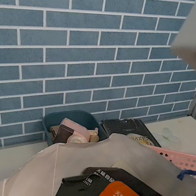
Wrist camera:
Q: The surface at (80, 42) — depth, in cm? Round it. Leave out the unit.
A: 65
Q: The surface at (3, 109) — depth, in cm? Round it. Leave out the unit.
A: 62
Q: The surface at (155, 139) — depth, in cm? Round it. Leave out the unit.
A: 74
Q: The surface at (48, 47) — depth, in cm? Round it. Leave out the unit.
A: 61
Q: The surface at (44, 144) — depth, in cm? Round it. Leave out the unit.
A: 67
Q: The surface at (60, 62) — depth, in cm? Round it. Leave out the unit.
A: 64
